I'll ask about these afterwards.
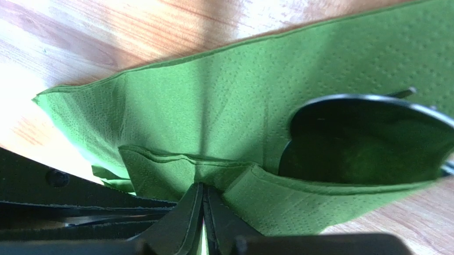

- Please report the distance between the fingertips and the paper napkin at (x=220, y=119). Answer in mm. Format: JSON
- {"estimate_mm": 53}
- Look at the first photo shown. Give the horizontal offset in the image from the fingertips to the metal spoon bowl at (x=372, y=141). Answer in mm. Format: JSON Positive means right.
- {"right_mm": 47}
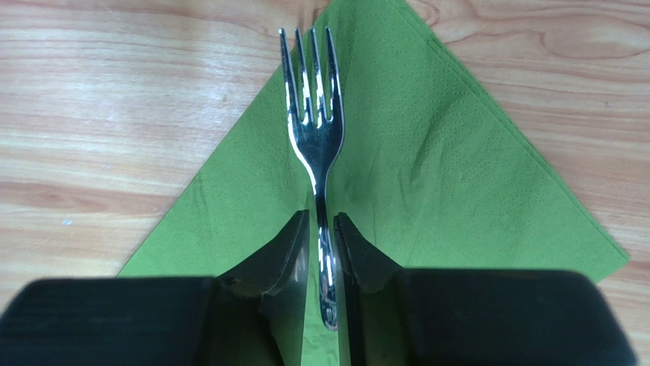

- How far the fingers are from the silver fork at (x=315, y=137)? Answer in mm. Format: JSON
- {"estimate_mm": 38}
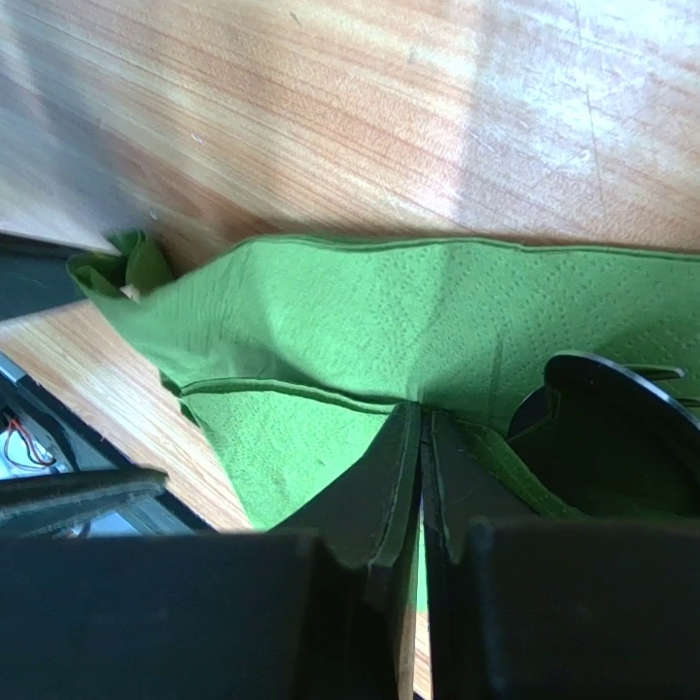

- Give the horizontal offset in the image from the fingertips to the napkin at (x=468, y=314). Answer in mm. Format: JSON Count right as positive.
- {"right_mm": 9}
